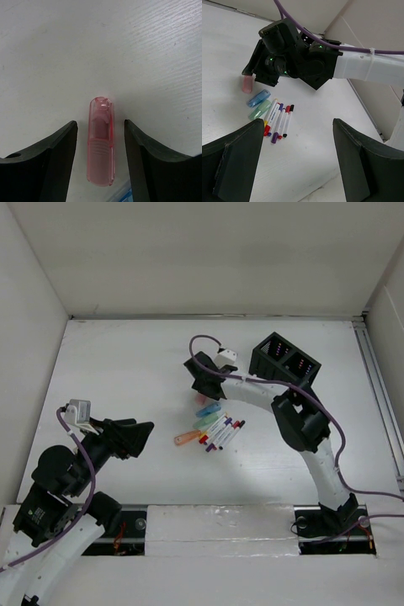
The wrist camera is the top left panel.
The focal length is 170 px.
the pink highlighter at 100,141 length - 0.082 metres
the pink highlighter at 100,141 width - 0.024 metres
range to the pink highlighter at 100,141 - 0.146 metres
